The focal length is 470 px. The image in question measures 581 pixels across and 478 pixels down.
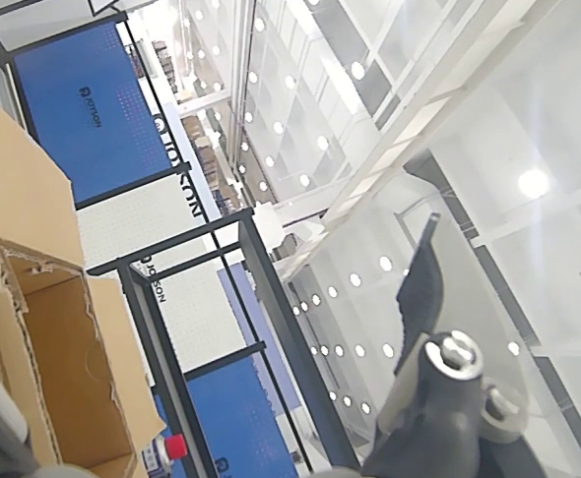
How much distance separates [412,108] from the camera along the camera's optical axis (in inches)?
213.95

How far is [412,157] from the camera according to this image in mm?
6118

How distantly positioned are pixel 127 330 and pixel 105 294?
0.072 meters

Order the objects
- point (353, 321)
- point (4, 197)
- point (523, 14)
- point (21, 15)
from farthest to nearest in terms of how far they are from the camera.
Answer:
point (353, 321), point (523, 14), point (21, 15), point (4, 197)

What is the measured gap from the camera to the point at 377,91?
5.657 metres

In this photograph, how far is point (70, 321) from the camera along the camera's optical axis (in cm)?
54.9

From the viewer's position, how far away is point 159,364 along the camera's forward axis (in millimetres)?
1121

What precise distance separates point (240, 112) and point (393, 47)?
1.956 meters

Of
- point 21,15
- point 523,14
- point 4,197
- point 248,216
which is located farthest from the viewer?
point 523,14

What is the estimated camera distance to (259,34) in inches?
222.30

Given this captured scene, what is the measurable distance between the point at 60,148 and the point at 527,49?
469.5cm

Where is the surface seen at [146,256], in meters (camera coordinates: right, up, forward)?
(-0.359, -0.046, 1.150)

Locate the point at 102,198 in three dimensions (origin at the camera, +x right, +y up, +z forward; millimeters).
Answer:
(-1403, 300, 3373)

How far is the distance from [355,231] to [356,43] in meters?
2.469

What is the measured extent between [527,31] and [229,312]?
4.032 metres

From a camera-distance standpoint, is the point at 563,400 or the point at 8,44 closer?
the point at 8,44

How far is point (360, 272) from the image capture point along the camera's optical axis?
21.648 feet

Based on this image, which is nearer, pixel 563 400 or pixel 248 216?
pixel 248 216

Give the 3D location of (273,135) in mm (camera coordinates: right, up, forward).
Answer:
(-222, 1370, 6229)

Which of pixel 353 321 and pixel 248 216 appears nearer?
pixel 248 216

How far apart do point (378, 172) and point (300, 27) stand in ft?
6.755

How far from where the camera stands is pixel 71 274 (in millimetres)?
548

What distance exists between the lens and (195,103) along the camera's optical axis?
215.86 inches
